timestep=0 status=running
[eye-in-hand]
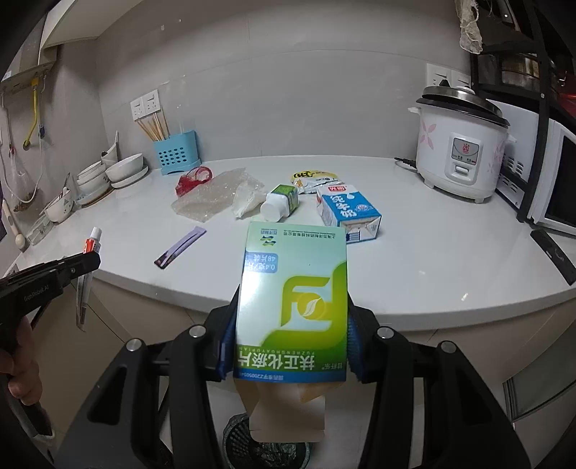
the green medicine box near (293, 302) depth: 3 in
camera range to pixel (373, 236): 12 in
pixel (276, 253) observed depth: 4 in
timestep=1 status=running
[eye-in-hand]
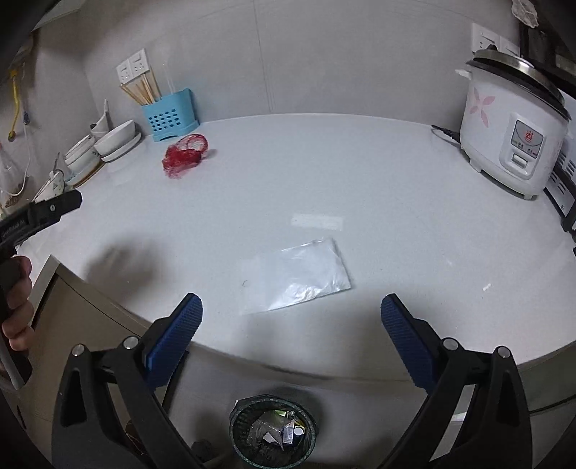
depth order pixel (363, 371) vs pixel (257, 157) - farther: Pixel (257, 157)
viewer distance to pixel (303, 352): 6 in
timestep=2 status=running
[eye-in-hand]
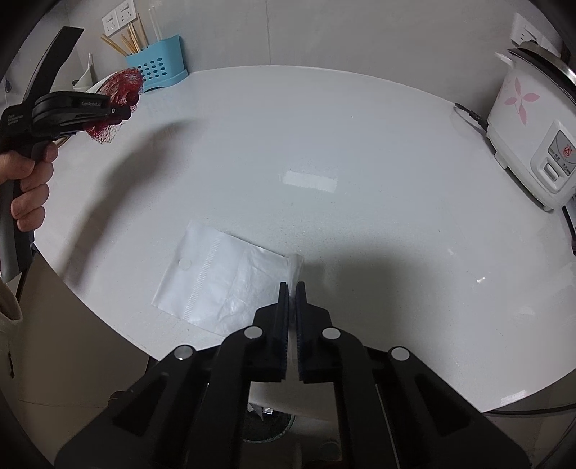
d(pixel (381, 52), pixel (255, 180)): 16 in
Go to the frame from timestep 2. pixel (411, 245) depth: 7 in
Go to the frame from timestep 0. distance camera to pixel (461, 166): 13 in
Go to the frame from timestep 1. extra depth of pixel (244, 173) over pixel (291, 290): 6 in
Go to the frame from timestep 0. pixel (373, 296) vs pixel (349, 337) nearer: Pixel (349, 337)
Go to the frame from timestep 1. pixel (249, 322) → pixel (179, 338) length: 4 in
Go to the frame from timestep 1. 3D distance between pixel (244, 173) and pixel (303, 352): 11 in
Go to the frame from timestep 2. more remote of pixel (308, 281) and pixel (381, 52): Pixel (381, 52)
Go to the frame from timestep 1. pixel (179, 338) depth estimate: 3 in
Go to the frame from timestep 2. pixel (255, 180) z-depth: 8 in
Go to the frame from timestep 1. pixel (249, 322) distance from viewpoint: 7 in
